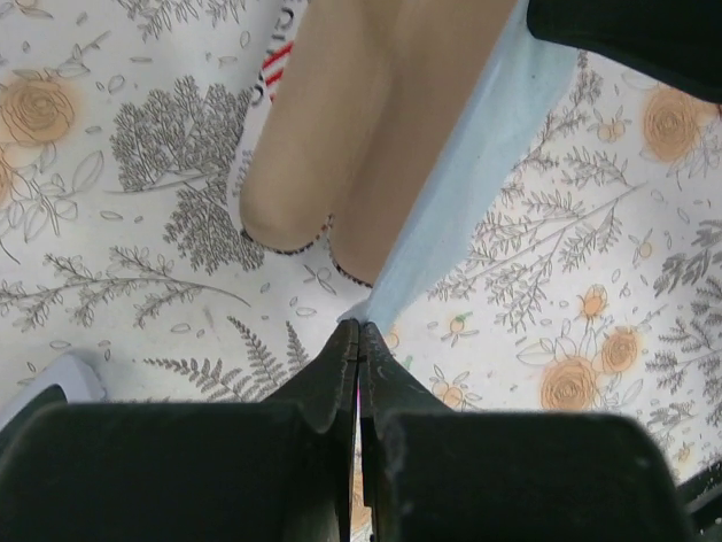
What distance separates the surface at <333, 311> from the camera (cm)? -> 23 cm
How much extra depth does the surface at <507, 325> have over the surface at <131, 431> (cm)? -> 22 cm
What distance is there between the surface at <362, 361> and the surface at <507, 325> (cm)? -> 17 cm
